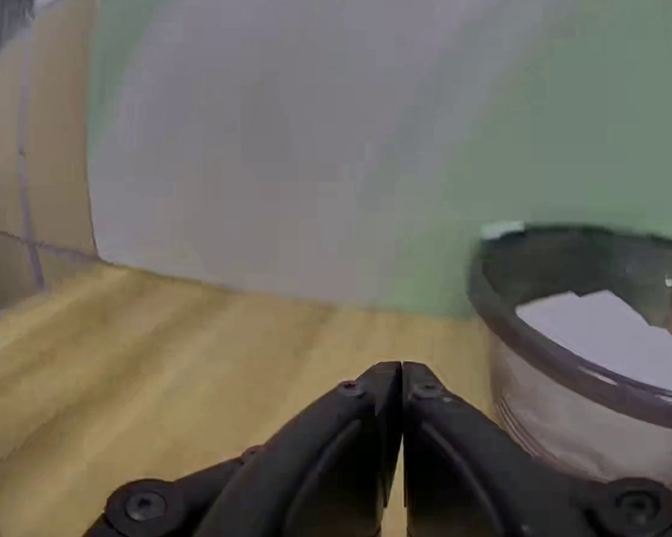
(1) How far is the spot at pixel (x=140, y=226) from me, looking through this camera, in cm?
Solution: 59.5 centimeters
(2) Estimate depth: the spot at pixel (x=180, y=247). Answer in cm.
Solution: 57.9 centimeters
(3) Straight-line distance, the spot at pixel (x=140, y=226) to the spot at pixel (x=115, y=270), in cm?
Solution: 14.2 centimeters
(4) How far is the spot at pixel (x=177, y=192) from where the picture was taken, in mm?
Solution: 545 millimeters
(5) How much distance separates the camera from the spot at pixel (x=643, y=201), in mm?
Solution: 343 millimeters
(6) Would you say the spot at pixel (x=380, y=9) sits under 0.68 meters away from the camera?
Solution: yes
